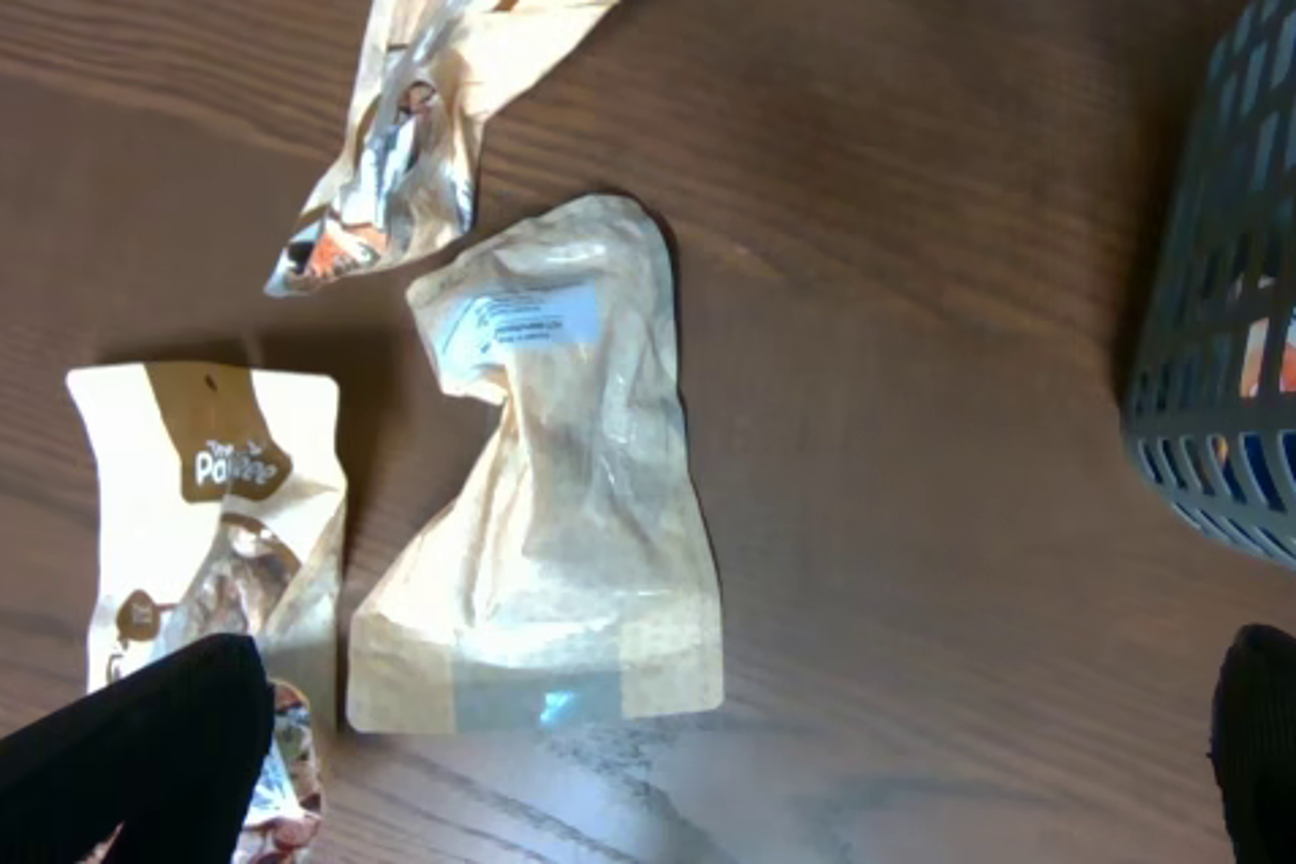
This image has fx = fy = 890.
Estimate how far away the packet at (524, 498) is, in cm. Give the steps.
Real span ≈ 20.9 cm
Edge pixels: (509, 228), (538, 725)
Span in pixels = √((538 − 509)² + (725 − 228)²) = 498 px
Depth = focal length × real span ÷ span in pixels = 890 × 20.9 ÷ 498 = 37.4 cm
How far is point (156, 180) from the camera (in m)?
0.422
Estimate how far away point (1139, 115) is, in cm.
39.7
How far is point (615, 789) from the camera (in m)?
0.380
